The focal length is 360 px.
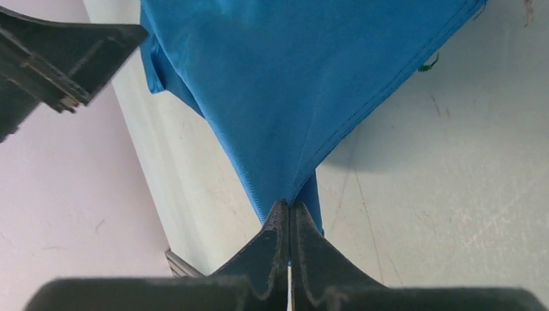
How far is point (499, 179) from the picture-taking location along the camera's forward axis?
14.6 centimetres

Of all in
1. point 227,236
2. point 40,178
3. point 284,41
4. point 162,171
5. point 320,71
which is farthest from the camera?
point 40,178

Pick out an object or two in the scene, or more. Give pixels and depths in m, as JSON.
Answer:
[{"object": "cloth", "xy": [296, 73], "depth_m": 0.191}]

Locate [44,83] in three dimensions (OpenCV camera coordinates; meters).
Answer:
(-0.179, -0.056, 0.290)

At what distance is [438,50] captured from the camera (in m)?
0.152

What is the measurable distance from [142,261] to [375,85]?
859 millimetres

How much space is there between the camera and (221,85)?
0.217m

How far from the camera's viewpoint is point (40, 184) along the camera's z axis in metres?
0.782

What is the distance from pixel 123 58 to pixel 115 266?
2.206 ft

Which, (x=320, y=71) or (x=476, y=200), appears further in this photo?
(x=320, y=71)

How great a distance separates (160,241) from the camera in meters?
0.903

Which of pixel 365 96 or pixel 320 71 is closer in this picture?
pixel 365 96

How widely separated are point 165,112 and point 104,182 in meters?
0.417

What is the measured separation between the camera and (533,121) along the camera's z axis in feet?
0.422

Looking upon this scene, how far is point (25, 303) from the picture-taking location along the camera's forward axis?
765 millimetres

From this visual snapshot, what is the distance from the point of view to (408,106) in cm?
17.4

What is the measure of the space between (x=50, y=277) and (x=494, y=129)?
902mm

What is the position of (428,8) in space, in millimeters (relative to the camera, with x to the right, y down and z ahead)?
(63, -60, 146)
